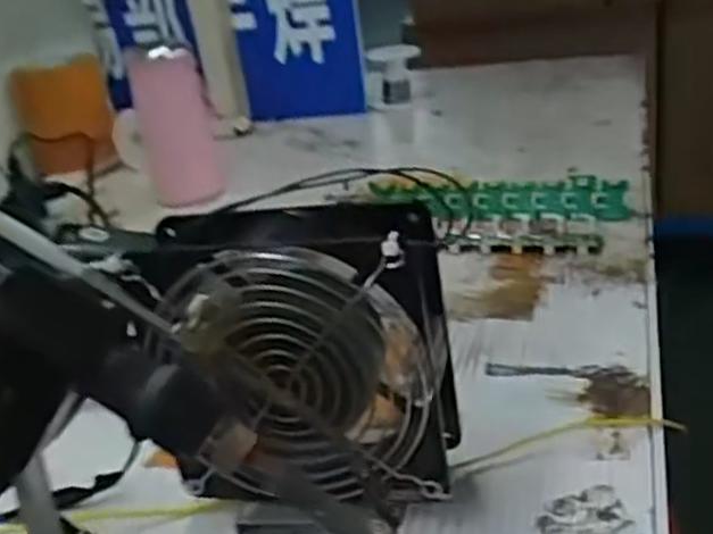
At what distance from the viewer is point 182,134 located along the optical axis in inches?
30.46

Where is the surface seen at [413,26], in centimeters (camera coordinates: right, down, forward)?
(12.4, -52.4, 181.9)

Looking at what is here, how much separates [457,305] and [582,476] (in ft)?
0.553

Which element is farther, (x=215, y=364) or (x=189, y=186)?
(x=189, y=186)

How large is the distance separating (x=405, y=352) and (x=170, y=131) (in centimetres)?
51.9

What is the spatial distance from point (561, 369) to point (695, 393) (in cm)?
133.6

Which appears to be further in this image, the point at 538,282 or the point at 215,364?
the point at 538,282

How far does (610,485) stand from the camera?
1.149 feet

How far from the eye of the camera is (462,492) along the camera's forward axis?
1.181ft

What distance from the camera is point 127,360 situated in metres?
0.221

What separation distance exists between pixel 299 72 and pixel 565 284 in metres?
0.503

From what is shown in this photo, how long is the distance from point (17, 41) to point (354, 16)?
0.329 metres

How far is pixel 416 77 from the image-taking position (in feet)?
3.286

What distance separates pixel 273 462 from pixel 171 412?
30 millimetres

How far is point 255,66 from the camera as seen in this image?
3.022 ft

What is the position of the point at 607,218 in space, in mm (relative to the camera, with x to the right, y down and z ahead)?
(178, -34, 586)

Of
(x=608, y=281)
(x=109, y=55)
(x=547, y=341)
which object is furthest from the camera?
(x=109, y=55)

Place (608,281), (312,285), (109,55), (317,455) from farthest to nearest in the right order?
(109,55) → (608,281) → (317,455) → (312,285)

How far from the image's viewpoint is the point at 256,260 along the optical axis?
1.003 ft

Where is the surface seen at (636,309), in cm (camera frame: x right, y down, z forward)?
(16.0, 2.4, 47.0)

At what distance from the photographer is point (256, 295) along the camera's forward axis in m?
0.311

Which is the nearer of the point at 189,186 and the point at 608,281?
the point at 608,281

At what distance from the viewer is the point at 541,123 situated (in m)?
0.823
